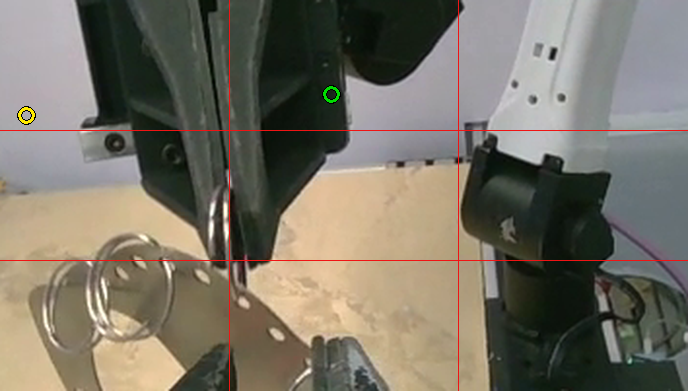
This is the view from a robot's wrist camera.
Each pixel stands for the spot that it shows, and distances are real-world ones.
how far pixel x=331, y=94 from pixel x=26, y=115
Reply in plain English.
A string stretched from pixel x=331, y=94 to pixel x=26, y=115 would measure 74.9 centimeters.
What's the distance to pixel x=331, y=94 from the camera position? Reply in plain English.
The image puts pixel x=331, y=94 at a depth of 24.0 centimeters.
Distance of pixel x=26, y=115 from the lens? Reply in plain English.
The camera is separated from pixel x=26, y=115 by 90.4 centimeters.
